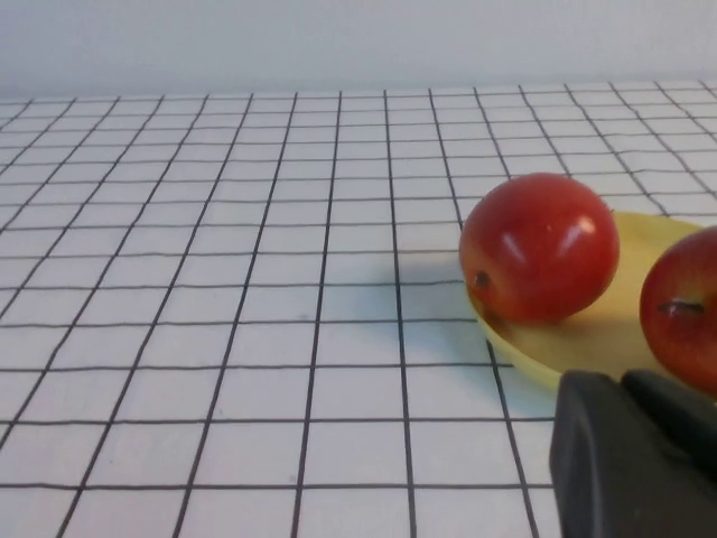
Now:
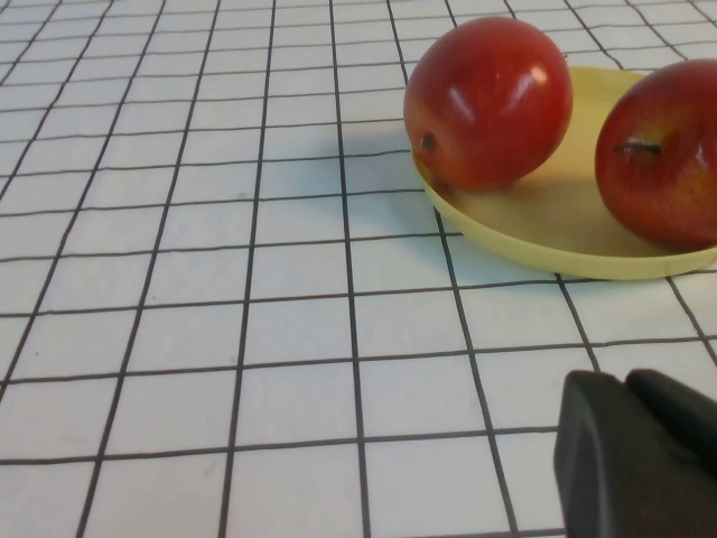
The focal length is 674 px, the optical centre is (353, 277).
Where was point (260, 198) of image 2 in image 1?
[321, 321]
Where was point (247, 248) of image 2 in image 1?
[308, 368]
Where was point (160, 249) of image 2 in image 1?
[228, 365]
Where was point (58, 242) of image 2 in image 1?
[135, 354]
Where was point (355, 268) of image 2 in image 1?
[410, 393]
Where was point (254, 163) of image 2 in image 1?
[316, 286]
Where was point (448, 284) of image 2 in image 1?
[501, 415]
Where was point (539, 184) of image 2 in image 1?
[587, 323]
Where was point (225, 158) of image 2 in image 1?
[290, 281]
